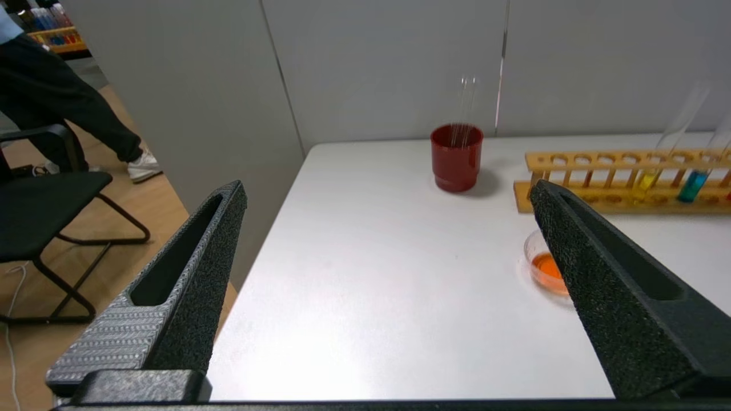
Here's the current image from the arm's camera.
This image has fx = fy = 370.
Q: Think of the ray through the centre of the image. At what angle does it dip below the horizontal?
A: about 40 deg
